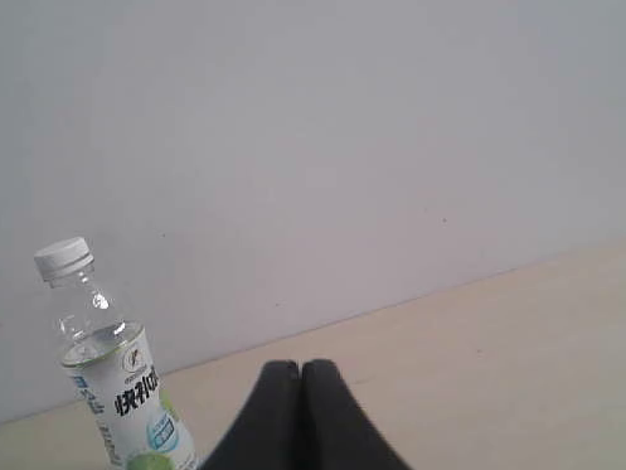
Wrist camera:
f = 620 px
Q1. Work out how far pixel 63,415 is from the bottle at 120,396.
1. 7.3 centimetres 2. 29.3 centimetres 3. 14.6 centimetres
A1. 2.

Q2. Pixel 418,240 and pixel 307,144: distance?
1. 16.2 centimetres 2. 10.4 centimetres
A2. 1.

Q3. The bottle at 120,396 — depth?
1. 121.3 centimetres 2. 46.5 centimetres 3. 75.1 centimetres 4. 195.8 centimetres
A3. 2.

